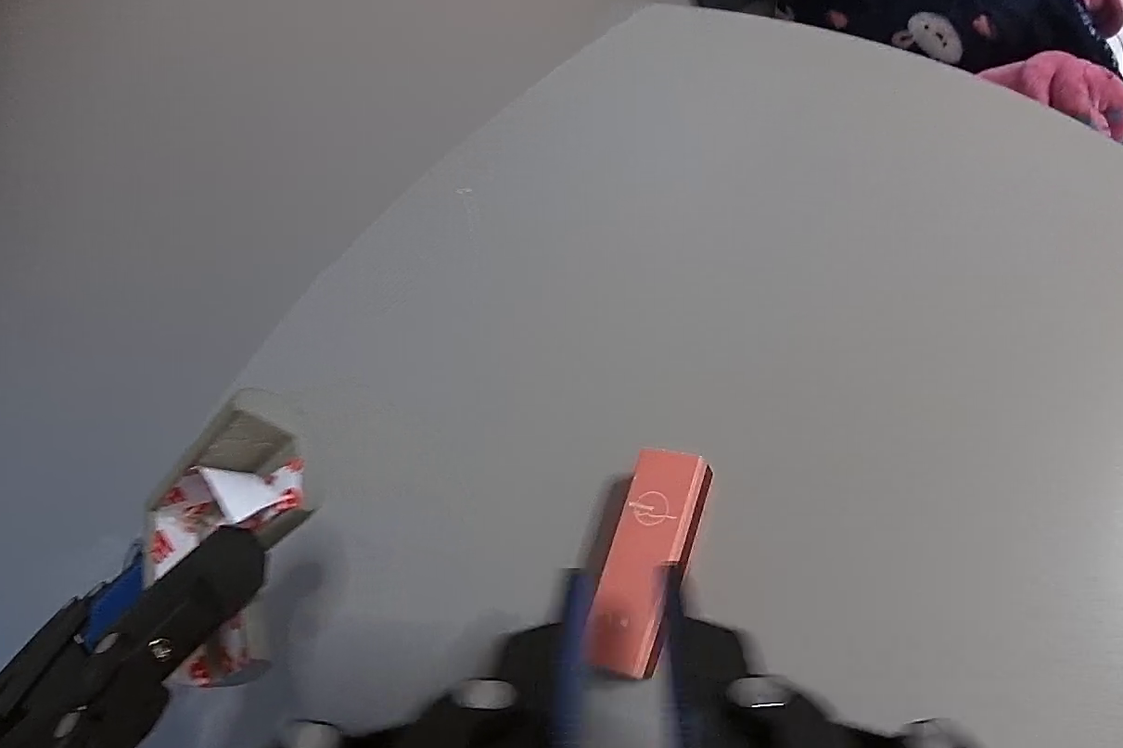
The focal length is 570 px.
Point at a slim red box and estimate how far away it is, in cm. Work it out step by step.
Pixel: (652, 537)
Endpoints: (611, 671), (680, 452)
Size in pixels = sqrt((680 - 611)**2 + (671 - 452)**2) = 230 px
Actual size ~ 6.4 cm
Distance from the camera = focal length * actual size / size in pixels = 570 * 6.4 / 230 = 15.9 cm
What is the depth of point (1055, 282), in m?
0.157
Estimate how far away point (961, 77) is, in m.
0.209
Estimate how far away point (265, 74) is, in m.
0.224
